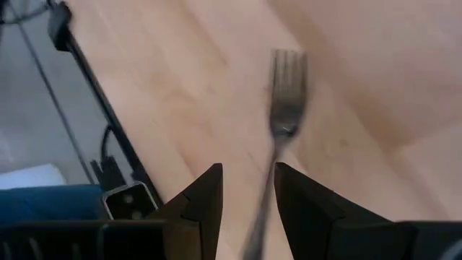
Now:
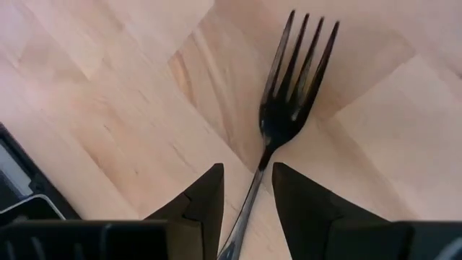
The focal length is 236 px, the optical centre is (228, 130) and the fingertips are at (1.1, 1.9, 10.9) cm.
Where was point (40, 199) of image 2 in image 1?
[141, 185]
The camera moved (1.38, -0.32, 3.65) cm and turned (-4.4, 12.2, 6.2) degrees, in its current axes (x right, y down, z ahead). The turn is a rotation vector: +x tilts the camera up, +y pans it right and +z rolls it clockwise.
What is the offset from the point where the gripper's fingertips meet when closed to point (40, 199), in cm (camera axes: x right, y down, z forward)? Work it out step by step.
Same point in image 1: (141, 185)
Lens distortion: small
With the camera's turn undone = (141, 185) rotated by (4.4, -12.2, -6.2) degrees = (87, 184)
Shift in x = 87 - 40 = 47 px
Pixels from centre = 87 - 228 = -141 px
Depth = (focal length · move right - pixels from centre · move ahead) / shift = (236 · 1.38 - (-141) · 3.65) / 47 = (325.68 - (-514.65)) / 47 = 840.33 / 47 = 17.9 cm
Right of the camera ≈ -14.5 cm
Down from the camera ≈ 5.3 cm
Offset = (right, down, depth) - fingertips = (-14.5, 5.3, 17.9) - (1.1, 1.9, 10.9) = (-15.6, 3.4, 7.0) cm
Would closing now pinch that exact spot? no
